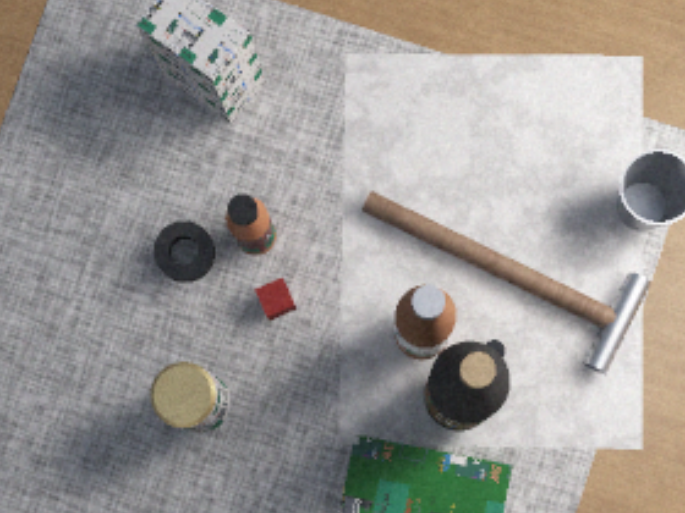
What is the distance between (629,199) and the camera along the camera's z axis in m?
1.40

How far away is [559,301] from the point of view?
4.471 ft

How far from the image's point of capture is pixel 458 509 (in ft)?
4.37

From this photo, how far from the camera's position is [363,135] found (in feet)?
4.68

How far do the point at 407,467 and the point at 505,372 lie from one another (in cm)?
21.8

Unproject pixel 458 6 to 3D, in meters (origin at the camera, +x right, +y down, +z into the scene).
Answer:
(0.194, -0.415, 2.178)

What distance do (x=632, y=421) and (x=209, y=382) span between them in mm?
457

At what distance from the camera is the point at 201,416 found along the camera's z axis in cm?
125.5

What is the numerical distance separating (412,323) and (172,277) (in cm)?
30.6

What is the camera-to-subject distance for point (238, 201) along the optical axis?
1280 mm

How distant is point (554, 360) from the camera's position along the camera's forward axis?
4.506ft

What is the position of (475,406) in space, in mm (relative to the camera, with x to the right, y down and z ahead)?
(121, 137, 1155)

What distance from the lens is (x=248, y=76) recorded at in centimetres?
137.8

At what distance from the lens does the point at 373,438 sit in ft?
4.42

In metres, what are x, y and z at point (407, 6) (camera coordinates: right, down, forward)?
(0.108, -0.416, 2.181)
